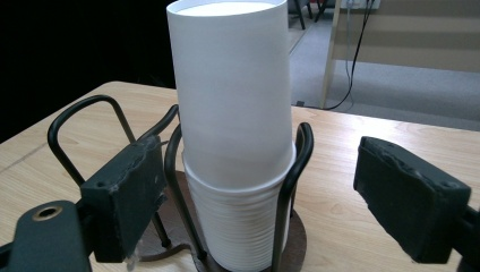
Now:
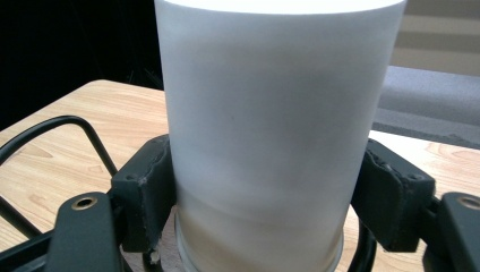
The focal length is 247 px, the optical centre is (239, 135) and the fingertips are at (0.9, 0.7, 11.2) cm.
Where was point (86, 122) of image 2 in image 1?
[114, 101]
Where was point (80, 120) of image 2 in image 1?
[110, 98]
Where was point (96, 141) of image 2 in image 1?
[122, 117]
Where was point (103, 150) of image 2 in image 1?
[127, 126]
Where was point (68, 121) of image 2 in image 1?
[100, 99]
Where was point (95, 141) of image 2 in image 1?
[121, 117]
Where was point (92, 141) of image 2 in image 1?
[119, 117]
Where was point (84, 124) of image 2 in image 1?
[112, 101]
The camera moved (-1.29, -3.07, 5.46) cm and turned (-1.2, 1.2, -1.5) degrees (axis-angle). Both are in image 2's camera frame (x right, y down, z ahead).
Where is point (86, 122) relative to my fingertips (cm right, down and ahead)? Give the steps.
In image 1: (114, 101)
Lens distortion: small
Corrected for the turn = (114, 101) rotated by (1.2, -1.2, 1.5) degrees = (108, 92)
Parallax in y = 92 − 122 = -30 px
Pixels from centre = 92 − 135 = -43 px
Depth = (focal length × move down − pixels from centre × move ahead) ÷ parallax = (247 × (-3.07) − (-43) × 5.46) ÷ (-30) = (-758.29 − (-234.78)) ÷ (-30) = -523.51 ÷ (-30) = 17.5 cm
Right of the camera = (x − centre x) × depth ÷ focal length = (86 − 239) × 17.5 ÷ 247 = -10.8 cm
Down from the camera = (y − centre y) × depth ÷ focal length = (122 − 135) × 17.5 ÷ 247 = -0.9 cm
From the fingertips = (right, down, depth) − fingertips = (-10.8, -0.9, 17.5) − (0.9, 0.7, 11.2) = (-11.7, -1.6, 6.3) cm
Between the fingers? no
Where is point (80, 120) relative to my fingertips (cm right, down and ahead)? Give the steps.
In image 1: (110, 98)
Lens distortion: small
Corrected for the turn = (110, 98) rotated by (1.2, -1.2, 1.5) degrees = (104, 89)
Parallax in y = 89 − 120 = -31 px
Pixels from centre = 89 − 135 = -46 px
Depth = (focal length × move down − pixels from centre × move ahead) ÷ parallax = (247 × (-3.07) − (-46) × 5.46) ÷ (-31) = (-758.29 − (-251.16)) ÷ (-31) = -507.13 ÷ (-31) = 16.4 cm
Right of the camera = (x − centre x) × depth ÷ focal length = (80 − 239) × 16.4 ÷ 247 = -10.6 cm
Down from the camera = (y − centre y) × depth ÷ focal length = (120 − 135) × 16.4 ÷ 247 = -1.0 cm
From the fingertips = (right, down, depth) − fingertips = (-10.6, -1.0, 16.4) − (0.9, 0.7, 11.2) = (-11.5, -1.7, 5.2) cm
Between the fingers? no
